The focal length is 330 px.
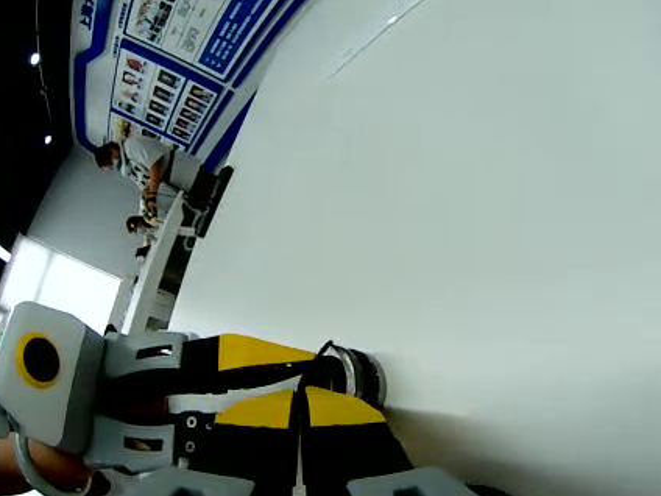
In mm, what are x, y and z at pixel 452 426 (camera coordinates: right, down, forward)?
(46, 65, 102)

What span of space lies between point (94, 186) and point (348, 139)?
492.8cm

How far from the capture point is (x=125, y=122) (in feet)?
10.202

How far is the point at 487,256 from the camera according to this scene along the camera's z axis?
121mm

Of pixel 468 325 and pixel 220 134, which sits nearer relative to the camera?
pixel 468 325

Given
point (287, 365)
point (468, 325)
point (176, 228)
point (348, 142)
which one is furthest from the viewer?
point (176, 228)

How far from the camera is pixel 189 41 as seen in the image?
2.069m

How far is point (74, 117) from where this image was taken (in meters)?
3.033

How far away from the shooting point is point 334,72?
0.363 meters

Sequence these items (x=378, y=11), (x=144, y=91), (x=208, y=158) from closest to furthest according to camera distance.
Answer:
(x=378, y=11) < (x=144, y=91) < (x=208, y=158)

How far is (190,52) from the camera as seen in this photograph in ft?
7.150

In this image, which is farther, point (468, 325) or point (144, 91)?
point (144, 91)

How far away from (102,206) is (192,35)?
2.998 m

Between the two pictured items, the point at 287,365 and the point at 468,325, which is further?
the point at 287,365

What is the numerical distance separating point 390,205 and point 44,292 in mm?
4878

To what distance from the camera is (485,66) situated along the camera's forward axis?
15.5 cm

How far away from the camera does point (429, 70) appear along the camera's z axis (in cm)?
20.0

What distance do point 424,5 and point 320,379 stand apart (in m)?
0.321

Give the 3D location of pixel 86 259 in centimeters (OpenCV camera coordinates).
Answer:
(-329.7, 19.9, 359.5)

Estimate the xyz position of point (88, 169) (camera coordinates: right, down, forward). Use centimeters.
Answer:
(-349.7, -112.4, 374.3)

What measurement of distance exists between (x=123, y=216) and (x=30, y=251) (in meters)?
1.544

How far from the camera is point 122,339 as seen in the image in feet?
0.514

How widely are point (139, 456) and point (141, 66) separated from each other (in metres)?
3.246
